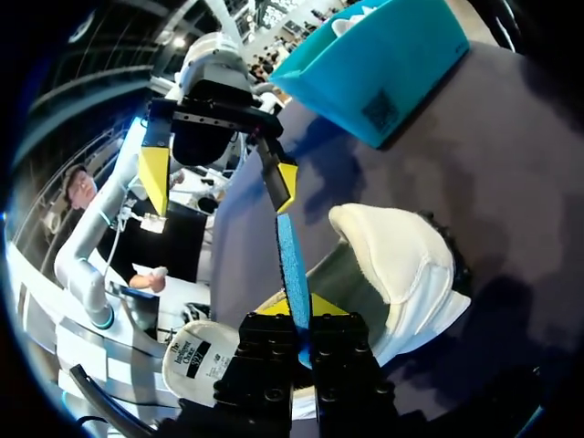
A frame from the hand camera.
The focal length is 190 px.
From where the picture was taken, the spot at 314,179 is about 325 mm away.
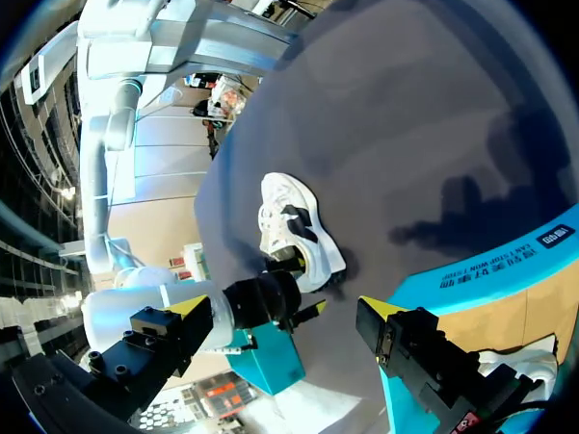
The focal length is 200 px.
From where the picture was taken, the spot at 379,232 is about 335 mm away.
